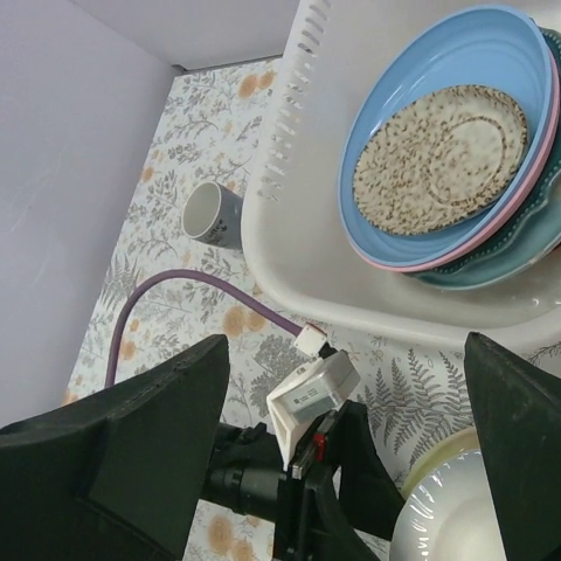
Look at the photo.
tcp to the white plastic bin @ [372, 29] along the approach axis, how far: 36.0 centimeters
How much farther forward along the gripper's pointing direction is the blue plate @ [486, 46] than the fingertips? 26.6 centimeters
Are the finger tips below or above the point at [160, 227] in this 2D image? Below
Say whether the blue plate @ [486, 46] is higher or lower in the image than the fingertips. Higher
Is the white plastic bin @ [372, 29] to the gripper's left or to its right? Right
